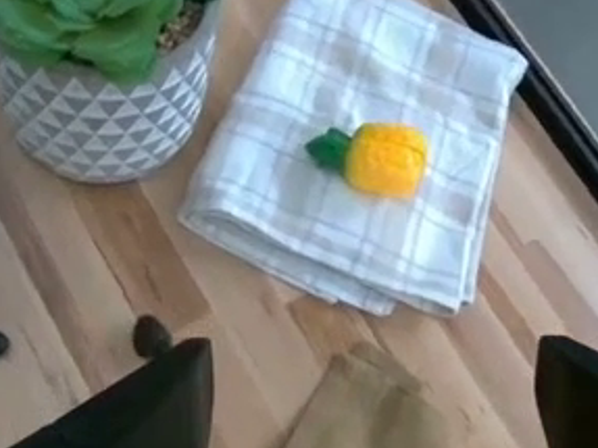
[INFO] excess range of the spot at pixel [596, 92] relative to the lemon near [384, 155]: 135 cm
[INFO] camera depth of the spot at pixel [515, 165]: 54 cm
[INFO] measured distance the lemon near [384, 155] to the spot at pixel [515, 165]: 16 cm
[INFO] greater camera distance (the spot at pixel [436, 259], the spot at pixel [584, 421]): the spot at pixel [436, 259]
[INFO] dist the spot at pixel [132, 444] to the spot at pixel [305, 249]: 38 cm
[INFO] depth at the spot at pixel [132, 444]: 7 cm
